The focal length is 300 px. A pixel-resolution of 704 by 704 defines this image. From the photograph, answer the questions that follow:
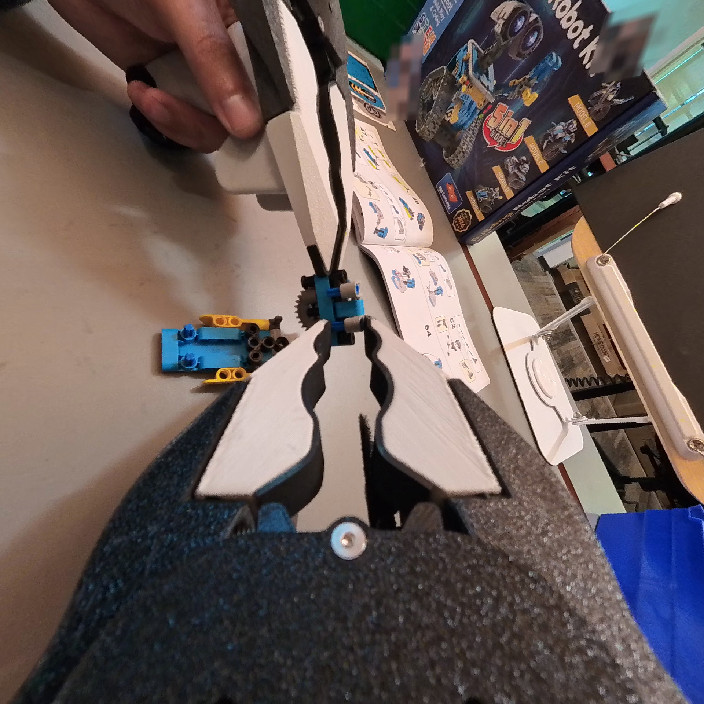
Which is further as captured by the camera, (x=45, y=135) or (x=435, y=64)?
(x=435, y=64)

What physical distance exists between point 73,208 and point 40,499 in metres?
0.140

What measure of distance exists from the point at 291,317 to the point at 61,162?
0.146m

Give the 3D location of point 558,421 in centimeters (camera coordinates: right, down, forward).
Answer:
(30.2, 10.2, 43.2)

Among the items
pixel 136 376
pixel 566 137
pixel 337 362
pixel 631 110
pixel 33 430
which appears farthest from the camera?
pixel 566 137

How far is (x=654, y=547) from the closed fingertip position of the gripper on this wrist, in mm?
435

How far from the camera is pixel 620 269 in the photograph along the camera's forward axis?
31.5 cm

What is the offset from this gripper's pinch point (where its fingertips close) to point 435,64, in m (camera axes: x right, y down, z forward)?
(0.119, -0.390, 0.265)

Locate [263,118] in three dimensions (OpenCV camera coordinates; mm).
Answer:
(-36, -95, 120)

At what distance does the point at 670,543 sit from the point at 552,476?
1.398 feet

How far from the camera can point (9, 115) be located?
0.150 meters

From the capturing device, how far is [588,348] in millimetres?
3189

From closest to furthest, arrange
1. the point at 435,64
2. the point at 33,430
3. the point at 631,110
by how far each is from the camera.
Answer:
1. the point at 33,430
2. the point at 631,110
3. the point at 435,64

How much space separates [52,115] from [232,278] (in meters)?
0.123

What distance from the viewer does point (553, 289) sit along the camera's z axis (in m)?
3.257

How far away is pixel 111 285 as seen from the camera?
0.152 m

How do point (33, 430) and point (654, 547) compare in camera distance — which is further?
point (654, 547)

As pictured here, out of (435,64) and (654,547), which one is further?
(435,64)

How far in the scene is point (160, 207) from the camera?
18.2 cm

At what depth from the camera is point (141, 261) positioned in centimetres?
16.5

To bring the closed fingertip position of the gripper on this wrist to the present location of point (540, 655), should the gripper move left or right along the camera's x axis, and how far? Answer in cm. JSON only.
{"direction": "right", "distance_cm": 2.6}

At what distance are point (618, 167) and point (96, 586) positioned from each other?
19.98 inches

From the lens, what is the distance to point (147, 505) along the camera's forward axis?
0.061 metres

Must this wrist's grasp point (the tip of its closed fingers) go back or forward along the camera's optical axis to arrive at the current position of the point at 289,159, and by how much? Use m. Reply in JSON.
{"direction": "back", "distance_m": 0.028}

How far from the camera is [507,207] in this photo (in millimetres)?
384

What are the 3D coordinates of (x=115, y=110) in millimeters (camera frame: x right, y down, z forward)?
(-149, -152, 186)
